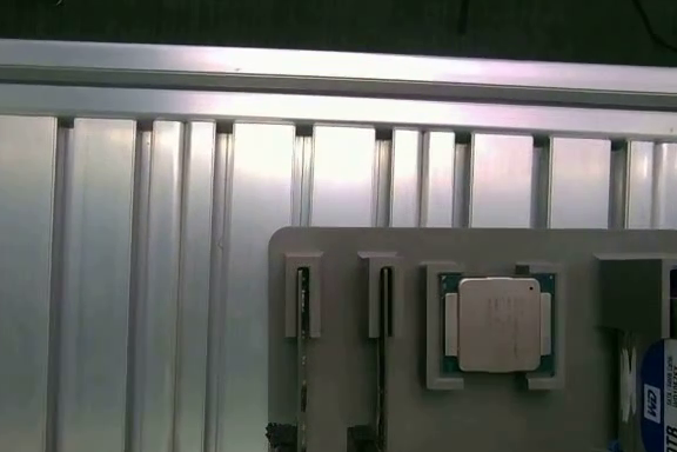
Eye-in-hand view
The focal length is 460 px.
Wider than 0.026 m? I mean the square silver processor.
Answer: Yep
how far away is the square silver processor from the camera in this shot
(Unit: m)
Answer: 0.209 m
